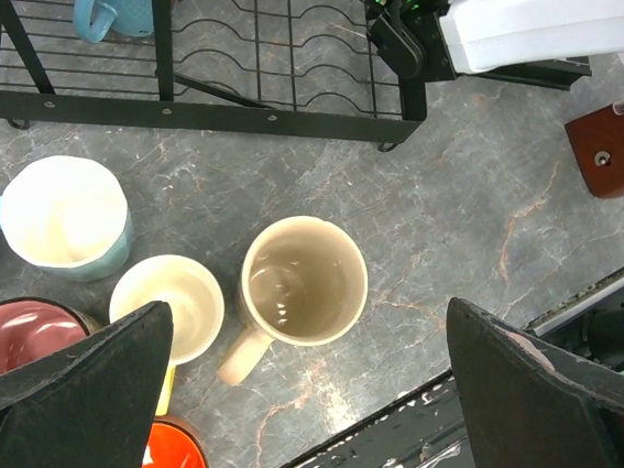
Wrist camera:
If this image were shown on a transparent display and viewed from its front, is the pink cup at (29, 327) to the left or right of the beige cup at (304, 270)?
(a) left (b) right
a
Moving sideways, through which edge could the pink cup at (29, 327) leave the frame only after the longer trip: right or left?
(a) left (b) right
b
If the robot must leave behind whichever item appears nearer the top of the photo, which of the light blue cup at (61, 217) or the pink cup at (29, 327) does it take?
(a) the light blue cup (b) the pink cup
b
To touch the beige cup at (304, 270) and then the light blue cup at (61, 217), should the gripper travel to the right or left?
(a) right (b) left
b
